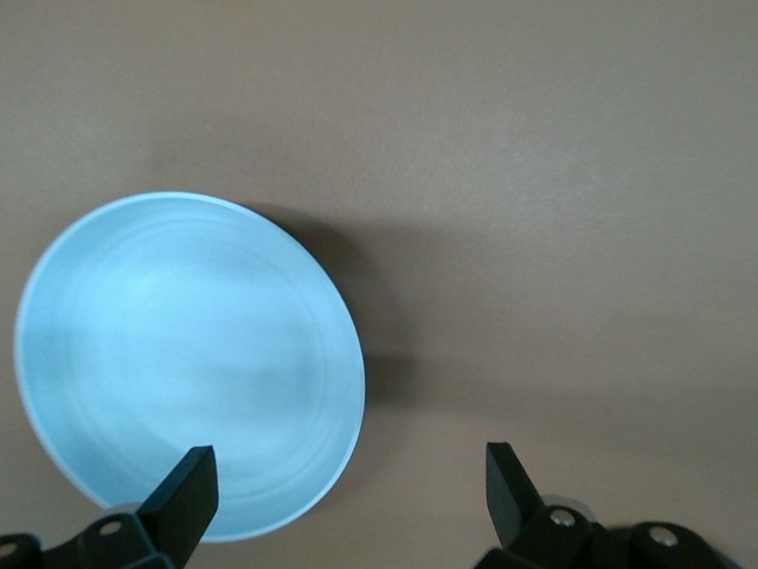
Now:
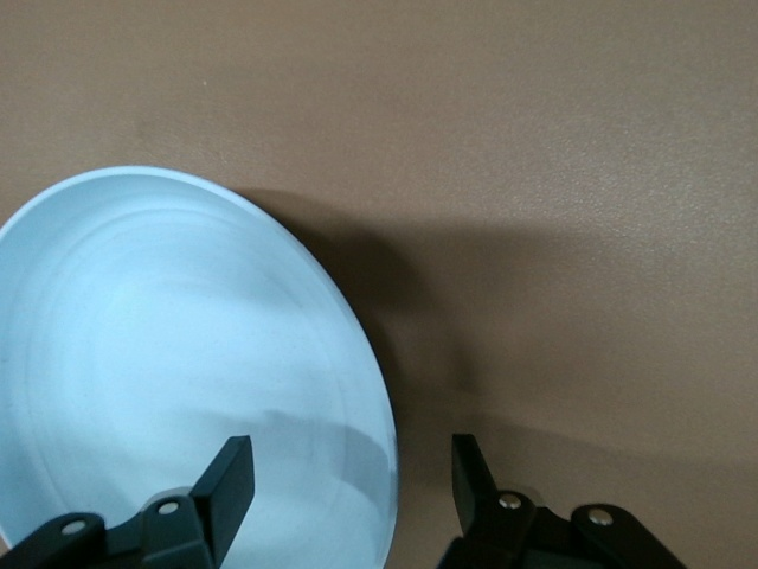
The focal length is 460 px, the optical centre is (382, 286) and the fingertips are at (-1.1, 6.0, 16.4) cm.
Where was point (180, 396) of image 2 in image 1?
[198, 355]
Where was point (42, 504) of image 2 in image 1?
[87, 447]
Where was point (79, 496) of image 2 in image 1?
[118, 438]
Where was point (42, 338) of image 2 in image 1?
[80, 319]
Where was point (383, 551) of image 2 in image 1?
[350, 449]
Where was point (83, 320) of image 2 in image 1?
[114, 305]
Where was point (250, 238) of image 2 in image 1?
[250, 236]
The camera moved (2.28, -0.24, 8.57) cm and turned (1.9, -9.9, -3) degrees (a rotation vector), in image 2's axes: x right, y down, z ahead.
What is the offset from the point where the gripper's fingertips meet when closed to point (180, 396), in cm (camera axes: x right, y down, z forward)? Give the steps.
Same point in image 1: (198, 355)
Lens distortion: small
Corrected for the turn = (198, 355) rotated by (-1.9, 9.9, 3) degrees = (281, 359)
Disparity in x = 281 - 180 = 101 px
Pixels from centre = 281 - 382 = -101 px
Depth = (focal length × move right - pixels from centre × move ahead) / disparity = (460 × 2.28 - (-101) × 8.57) / 101 = (1048.8 - (-865.57)) / 101 = 1914.37 / 101 = 19.0 cm
Right of the camera = (x - centre x) × depth / focal length = (180 - 382) × 19.0 / 460 = -8.3 cm
Down from the camera = (y - centre y) × depth / focal length = (396 - 286) × 19.0 / 460 = 4.5 cm
Offset = (right, down, depth) - fingertips = (-8.3, 4.5, 19.0) - (-1.1, 6.0, 16.4) = (-7.2, -1.5, 2.6) cm
Between the fingers? no
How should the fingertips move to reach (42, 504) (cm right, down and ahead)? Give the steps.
Same point in image 1: (87, 447)
Lens distortion: small
Corrected for the turn = (87, 447) rotated by (-1.9, 9.9, 3) degrees = (179, 437)
Disparity in x = 179 - 42 = 137 px
Pixels from centre = 179 - 382 = -203 px
Depth = (focal length × move right - pixels from centre × move ahead) / disparity = (460 × 2.28 - (-203) × 8.57) / 137 = (1048.8 - (-1739.71)) / 137 = 2788.51 / 137 = 20.4 cm
Right of the camera ≈ -15.3 cm
Down from the camera ≈ 9.8 cm
Offset = (right, down, depth) - fingertips = (-15.3, 9.8, 20.4) - (-1.1, 6.0, 16.4) = (-14.2, 3.8, 4.0) cm
Between the fingers? no
